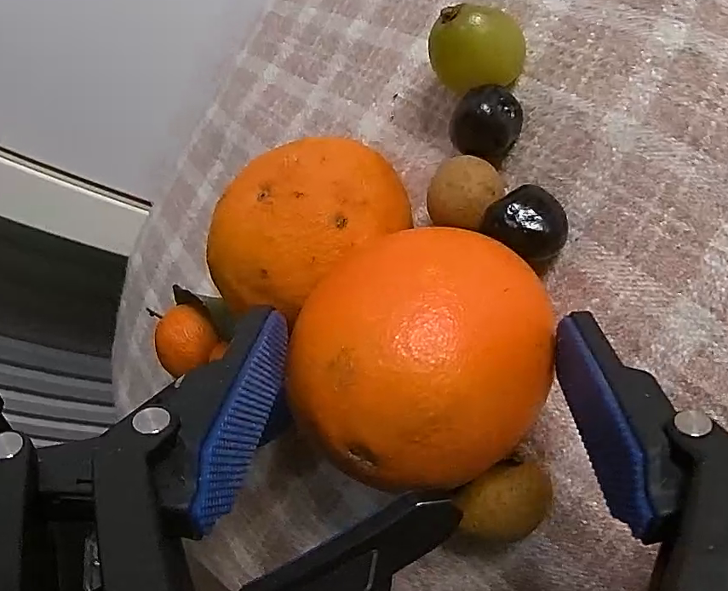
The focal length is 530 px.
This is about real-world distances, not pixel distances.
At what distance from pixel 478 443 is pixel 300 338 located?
4.6 centimetres

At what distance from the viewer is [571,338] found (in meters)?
0.105

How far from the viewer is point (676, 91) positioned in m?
0.129

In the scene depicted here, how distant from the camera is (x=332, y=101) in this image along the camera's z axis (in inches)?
9.18

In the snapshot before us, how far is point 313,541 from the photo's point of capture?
196 millimetres

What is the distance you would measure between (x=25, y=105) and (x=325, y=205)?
0.253 meters

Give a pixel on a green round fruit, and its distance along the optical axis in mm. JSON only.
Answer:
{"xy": [476, 47], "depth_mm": 157}

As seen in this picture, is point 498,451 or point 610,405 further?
point 498,451

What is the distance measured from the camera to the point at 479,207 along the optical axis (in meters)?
0.156

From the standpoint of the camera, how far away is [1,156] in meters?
0.278

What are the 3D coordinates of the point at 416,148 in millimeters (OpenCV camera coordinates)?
(20, -56, 195)

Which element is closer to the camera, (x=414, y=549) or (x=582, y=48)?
(x=414, y=549)

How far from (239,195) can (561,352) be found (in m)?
0.115

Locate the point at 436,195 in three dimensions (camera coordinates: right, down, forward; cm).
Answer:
(2.3, -3.2, 16.3)

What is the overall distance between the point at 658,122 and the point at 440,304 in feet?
0.302

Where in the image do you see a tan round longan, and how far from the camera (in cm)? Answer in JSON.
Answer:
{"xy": [506, 497], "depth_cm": 12.7}

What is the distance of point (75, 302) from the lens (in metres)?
0.503

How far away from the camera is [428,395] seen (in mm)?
104

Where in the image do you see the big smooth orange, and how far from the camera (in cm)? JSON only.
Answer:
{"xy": [422, 358], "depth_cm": 10.5}

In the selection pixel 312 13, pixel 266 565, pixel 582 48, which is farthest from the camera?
pixel 312 13
